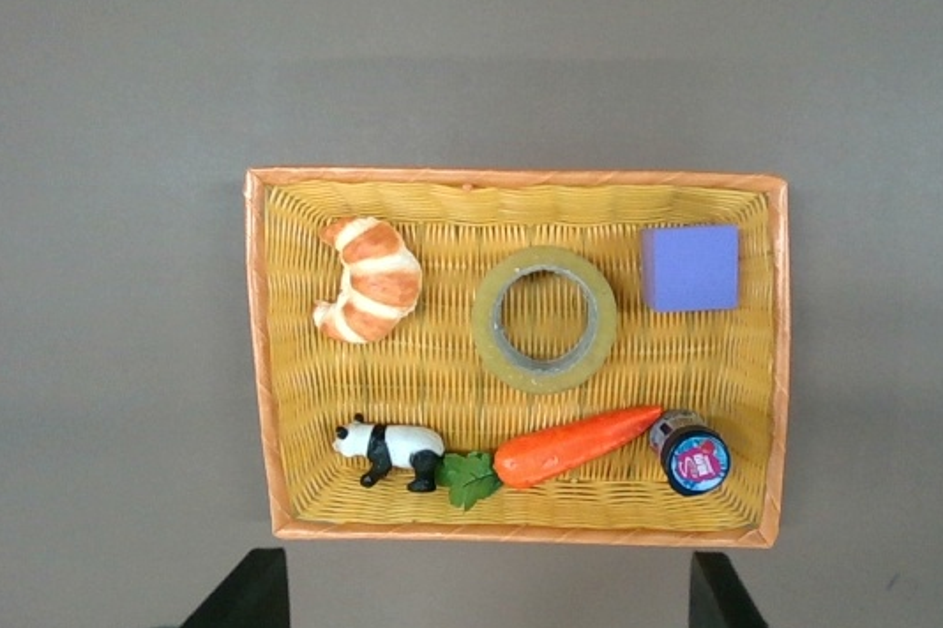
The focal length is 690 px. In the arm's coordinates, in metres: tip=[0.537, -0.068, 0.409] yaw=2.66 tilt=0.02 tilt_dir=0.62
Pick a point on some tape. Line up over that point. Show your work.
Tape: pixel (528, 374)
Spot straight below the gripper: (523, 364)
Offset right in the picture ≈ 0.004 m
Offset up in the picture ≈ -0.007 m
Picture right, in the arm's axes = (cos(yaw), sin(yaw)) = (cos(2.66), sin(2.66)) = (-0.886, 0.463)
Picture up, in the arm's axes = (-sin(yaw), cos(yaw)) = (-0.463, -0.886)
Move = offset right · picture right + offset up · picture up = 0.004 · (-0.886, 0.463) + (-0.007) · (-0.463, -0.886) = (0.000, 0.008) m
Goal = tip + move = (0.537, -0.068) + (0.000, 0.008) = (0.537, -0.060) m
Distance to move = √(0.000² + 0.008²) = 0.008 m
Lined up to begin with (within 0.02 m)? 0.008 < 0.02, so yes
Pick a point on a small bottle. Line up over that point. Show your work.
Small bottle: pixel (693, 454)
Spot straight below the gripper: (523, 364)
Offset right in the picture ≈ 0.122 m
Offset up in the picture ≈ -0.063 m
Picture right, in the arm's axes = (cos(yaw), sin(yaw)) = (cos(2.66), sin(2.66)) = (-0.886, 0.463)
Picture up, in the arm's axes = (-sin(yaw), cos(yaw)) = (-0.463, -0.886)
Move = offset right · picture right + offset up · picture up = 0.122 · (-0.886, 0.463) + (-0.063) · (-0.463, -0.886) = (-0.079, 0.112) m
Goal = tip + move = (0.537, -0.068) + (-0.079, 0.112) = (0.458, 0.044) m
Distance to move = √((-0.079)² + 0.112²) = 0.137 m
Lined up to begin with (within 0.02 m)? 0.137 ≥ 0.02, so no
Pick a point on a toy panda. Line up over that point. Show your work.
Toy panda: pixel (391, 445)
Spot straight below the gripper: (523, 364)
Offset right in the picture ≈ -0.108 m
Offset up in the picture ≈ -0.065 m
Picture right, in the arm's axes = (cos(yaw), sin(yaw)) = (cos(2.66), sin(2.66)) = (-0.886, 0.463)
Picture up, in the arm's axes = (-sin(yaw), cos(yaw)) = (-0.463, -0.886)
Move = offset right · picture right + offset up · picture up = -0.108 · (-0.886, 0.463) + (-0.065) · (-0.463, -0.886) = (0.126, 0.008) m
Goal = tip + move = (0.537, -0.068) + (0.126, 0.008) = (0.663, -0.060) m
Distance to move = √(0.126² + 0.008²) = 0.126 m
Lined up to begin with (within 0.02 m)? 0.126 ≥ 0.02, so no
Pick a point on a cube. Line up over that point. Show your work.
Cube: pixel (689, 263)
Spot straight below the gripper: (523, 364)
Offset right in the picture ≈ 0.123 m
Offset up in the picture ≈ 0.074 m
Picture right, in the arm's axes = (cos(yaw), sin(yaw)) = (cos(2.66), sin(2.66)) = (-0.886, 0.463)
Picture up, in the arm's axes = (-sin(yaw), cos(yaw)) = (-0.463, -0.886)
Move = offset right · picture right + offset up · picture up = 0.123 · (-0.886, 0.463) + 0.074 · (-0.463, -0.886) = (-0.143, -0.009) m
Goal = tip + move = (0.537, -0.068) + (-0.143, -0.009) = (0.394, -0.077) m
Distance to move = √((-0.143)² + (-0.009)²) = 0.143 m
Lined up to begin with (within 0.02 m)? 0.143 ≥ 0.02, so no
